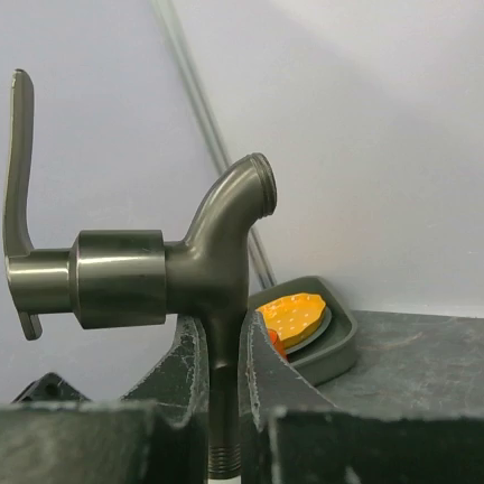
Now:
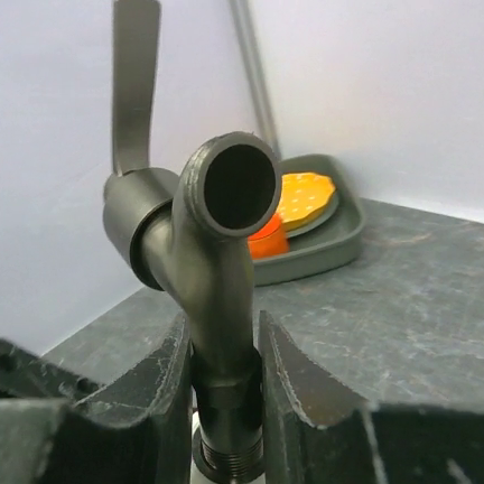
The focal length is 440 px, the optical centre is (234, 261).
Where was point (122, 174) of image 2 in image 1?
moved
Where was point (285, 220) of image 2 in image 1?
[283, 337]
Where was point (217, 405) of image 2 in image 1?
moved
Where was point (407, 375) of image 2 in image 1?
hidden
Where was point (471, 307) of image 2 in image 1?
[470, 395]
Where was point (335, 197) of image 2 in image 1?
[328, 312]
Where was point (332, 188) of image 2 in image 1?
[323, 304]
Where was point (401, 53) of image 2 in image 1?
[360, 182]
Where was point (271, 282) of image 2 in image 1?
hidden
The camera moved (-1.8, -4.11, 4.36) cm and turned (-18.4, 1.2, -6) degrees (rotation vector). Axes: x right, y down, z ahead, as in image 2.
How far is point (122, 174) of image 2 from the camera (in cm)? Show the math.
Match in image 1: it moved, so can't triangulate
Depth: about 13.1 cm
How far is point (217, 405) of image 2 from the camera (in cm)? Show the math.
Match in image 1: it moved, so can't triangulate
Depth: about 12.0 cm
